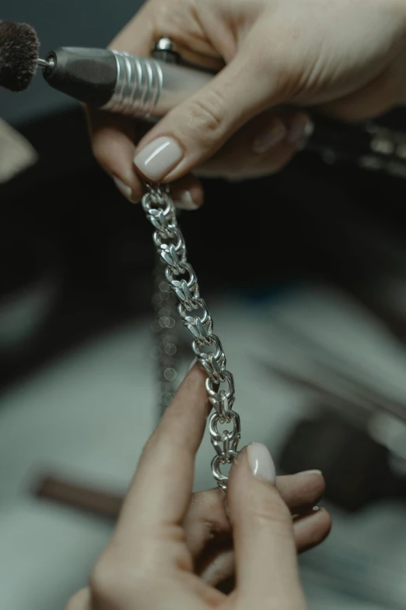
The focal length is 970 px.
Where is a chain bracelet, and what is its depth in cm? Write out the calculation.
Pixel: (196, 327)
Endpoints: (156, 187), (224, 491)
Apparent size = sqrt((224 - 156)^2 + (491 - 187)^2) = 312 px
Real size ≈ 10.2 cm
Distance from the camera = focal length * real size / apparent size = 970 * 10.2 / 312 = 31.7 cm
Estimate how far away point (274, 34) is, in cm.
35.6
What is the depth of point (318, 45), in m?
0.362
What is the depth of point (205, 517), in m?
0.315
